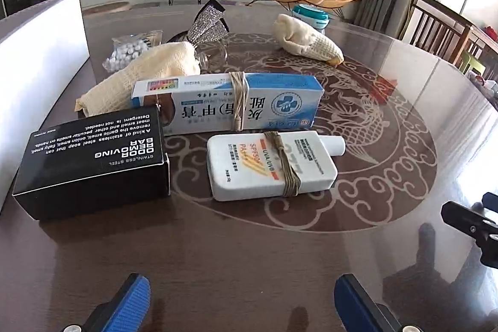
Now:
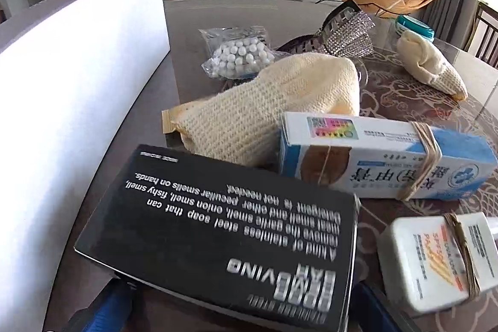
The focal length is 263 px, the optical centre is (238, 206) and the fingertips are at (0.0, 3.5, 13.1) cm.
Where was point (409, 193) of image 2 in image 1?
[237, 123]
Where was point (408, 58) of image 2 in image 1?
[278, 36]
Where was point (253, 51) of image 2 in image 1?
[138, 49]
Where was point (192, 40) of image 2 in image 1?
[107, 47]
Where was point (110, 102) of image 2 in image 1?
[39, 99]
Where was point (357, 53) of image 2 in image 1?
[211, 39]
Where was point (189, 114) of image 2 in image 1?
[85, 95]
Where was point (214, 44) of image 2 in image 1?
[116, 48]
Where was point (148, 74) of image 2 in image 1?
[70, 76]
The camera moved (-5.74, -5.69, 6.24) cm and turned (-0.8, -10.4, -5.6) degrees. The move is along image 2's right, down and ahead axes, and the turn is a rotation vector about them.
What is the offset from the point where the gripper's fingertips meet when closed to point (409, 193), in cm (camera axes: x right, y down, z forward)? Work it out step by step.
Match in image 1: (237, 123)
Lens distortion: too large to triangulate
Depth ~ 12.6 cm
Right of the camera ~ 9.7 cm
Down from the camera ~ -0.8 cm
From the fingertips = (right, down, depth) - fingertips = (9.7, -0.8, 12.6) - (0.0, 3.5, 13.1) = (9.7, -4.3, -0.5) cm
Between the fingers? no
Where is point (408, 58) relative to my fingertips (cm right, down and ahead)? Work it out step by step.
Match in image 1: (278, 36)
Lens distortion: too large to triangulate
Depth ~ 20.1 cm
Right of the camera ~ 17.8 cm
Down from the camera ~ -15.5 cm
From the fingertips = (right, down, depth) - fingertips = (17.8, -15.5, 20.1) - (0.0, 3.5, 13.1) = (17.8, -19.0, 7.0) cm
Between the fingers? no
